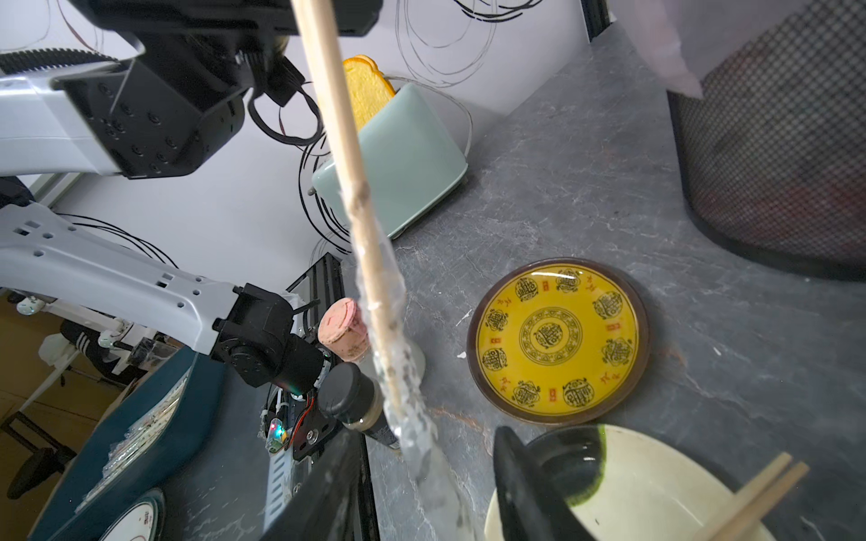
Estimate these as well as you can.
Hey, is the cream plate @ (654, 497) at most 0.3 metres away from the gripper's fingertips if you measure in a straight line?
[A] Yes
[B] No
[A] Yes
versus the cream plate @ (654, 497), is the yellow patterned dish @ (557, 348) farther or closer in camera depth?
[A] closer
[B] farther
[B] farther
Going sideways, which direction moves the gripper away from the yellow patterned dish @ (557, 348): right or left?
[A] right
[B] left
[B] left
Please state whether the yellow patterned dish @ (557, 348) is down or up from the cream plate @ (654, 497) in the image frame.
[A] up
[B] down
[A] up
